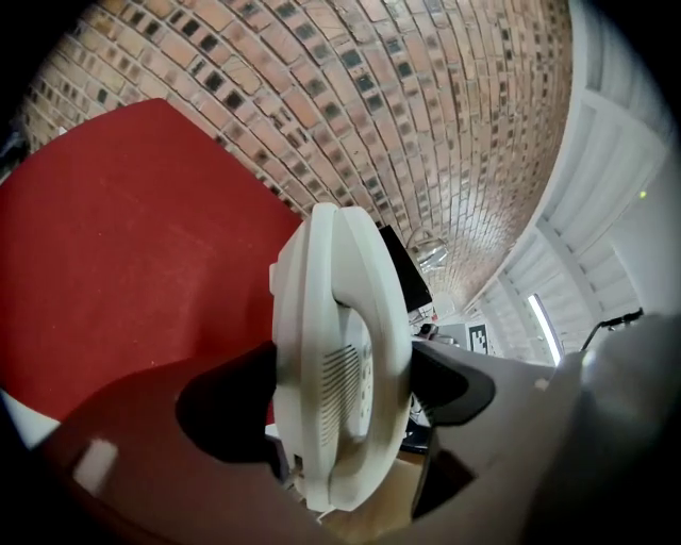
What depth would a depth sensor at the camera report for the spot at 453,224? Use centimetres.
85.5 centimetres
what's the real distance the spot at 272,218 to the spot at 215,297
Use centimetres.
29.7 centimetres
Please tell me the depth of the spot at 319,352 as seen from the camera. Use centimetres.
8.8 centimetres
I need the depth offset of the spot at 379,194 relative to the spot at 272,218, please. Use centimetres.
12.6 centimetres
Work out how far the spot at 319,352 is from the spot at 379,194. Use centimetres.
63.9 centimetres
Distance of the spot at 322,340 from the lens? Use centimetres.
9.1 centimetres
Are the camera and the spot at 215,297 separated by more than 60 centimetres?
no
